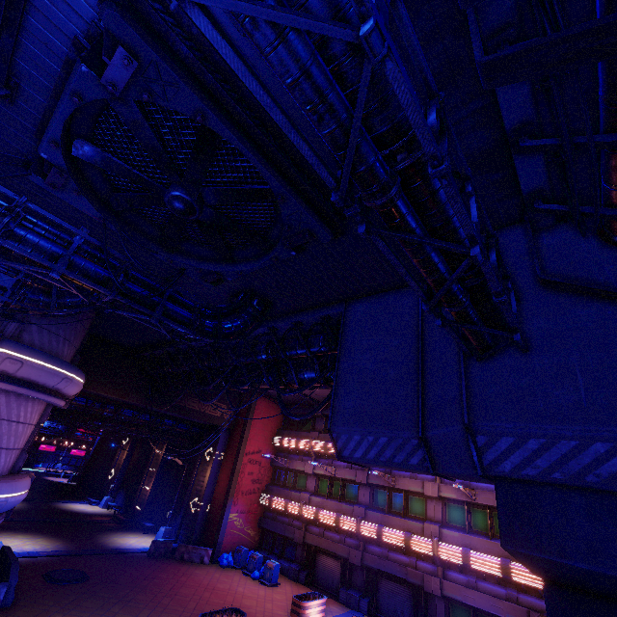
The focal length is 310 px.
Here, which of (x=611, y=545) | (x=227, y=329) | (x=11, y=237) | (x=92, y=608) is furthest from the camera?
(x=92, y=608)

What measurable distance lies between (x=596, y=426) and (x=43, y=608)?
20.9m

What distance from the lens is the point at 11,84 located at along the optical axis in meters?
6.12

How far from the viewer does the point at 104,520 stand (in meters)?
28.3

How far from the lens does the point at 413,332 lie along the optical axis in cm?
917

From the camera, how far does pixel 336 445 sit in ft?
31.1

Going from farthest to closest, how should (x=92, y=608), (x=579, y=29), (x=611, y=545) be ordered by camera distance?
1. (x=92, y=608)
2. (x=611, y=545)
3. (x=579, y=29)

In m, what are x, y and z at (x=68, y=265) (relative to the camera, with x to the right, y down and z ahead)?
(-5.91, -1.06, 7.61)

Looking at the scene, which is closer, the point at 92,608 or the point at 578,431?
the point at 578,431

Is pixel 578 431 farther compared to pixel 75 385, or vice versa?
pixel 75 385

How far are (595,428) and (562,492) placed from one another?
140cm

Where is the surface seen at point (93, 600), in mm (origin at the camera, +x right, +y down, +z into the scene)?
(-10109, 13744, 14539)

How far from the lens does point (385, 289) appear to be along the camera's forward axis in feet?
34.2

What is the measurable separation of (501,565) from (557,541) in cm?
1494

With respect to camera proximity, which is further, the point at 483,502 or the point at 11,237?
the point at 483,502

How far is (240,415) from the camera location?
2841 centimetres

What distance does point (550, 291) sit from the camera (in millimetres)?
6047

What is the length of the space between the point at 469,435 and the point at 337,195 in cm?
521

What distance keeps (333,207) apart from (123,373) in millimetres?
21713

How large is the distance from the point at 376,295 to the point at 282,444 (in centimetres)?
2192

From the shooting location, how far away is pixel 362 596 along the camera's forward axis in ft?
63.7

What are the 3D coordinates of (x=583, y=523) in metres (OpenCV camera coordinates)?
(4.45, 3.47, 4.99)

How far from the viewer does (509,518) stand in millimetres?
5570
